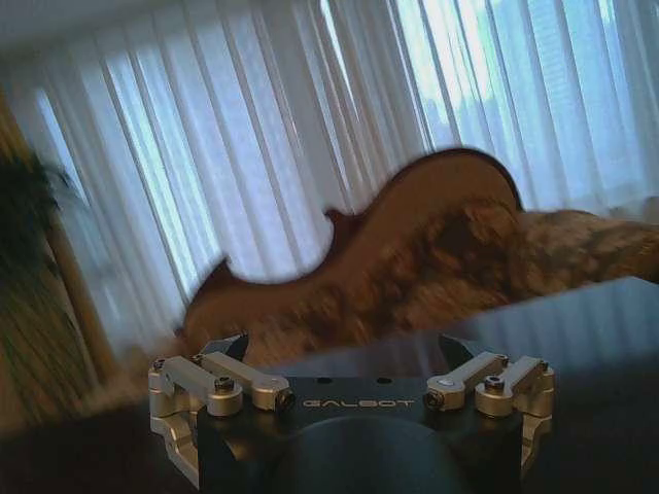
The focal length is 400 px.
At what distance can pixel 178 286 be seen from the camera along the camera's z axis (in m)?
2.530

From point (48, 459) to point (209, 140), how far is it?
207.9 cm

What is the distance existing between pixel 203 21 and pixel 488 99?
65.29 inches

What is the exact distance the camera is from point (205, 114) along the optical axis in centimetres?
234.5

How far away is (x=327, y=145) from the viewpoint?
233.6cm

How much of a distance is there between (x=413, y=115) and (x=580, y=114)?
896mm

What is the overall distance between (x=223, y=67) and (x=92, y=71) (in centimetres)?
78.9

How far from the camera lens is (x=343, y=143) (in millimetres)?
2330

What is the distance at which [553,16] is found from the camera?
6.947 ft

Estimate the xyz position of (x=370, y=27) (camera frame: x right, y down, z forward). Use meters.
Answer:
(0.257, -1.233, 2.234)

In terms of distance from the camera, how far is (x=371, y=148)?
91.52 inches

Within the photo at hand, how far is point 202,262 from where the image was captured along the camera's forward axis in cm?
247.5

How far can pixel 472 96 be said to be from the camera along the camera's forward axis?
2.238 meters

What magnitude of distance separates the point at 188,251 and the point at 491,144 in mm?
1889

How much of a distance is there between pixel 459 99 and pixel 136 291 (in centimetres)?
228.3

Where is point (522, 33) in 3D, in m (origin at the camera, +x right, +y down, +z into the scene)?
(1.068, -1.157, 2.150)

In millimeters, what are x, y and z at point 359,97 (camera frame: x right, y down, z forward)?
(204, -860, 2289)

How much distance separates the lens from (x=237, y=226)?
2.445m
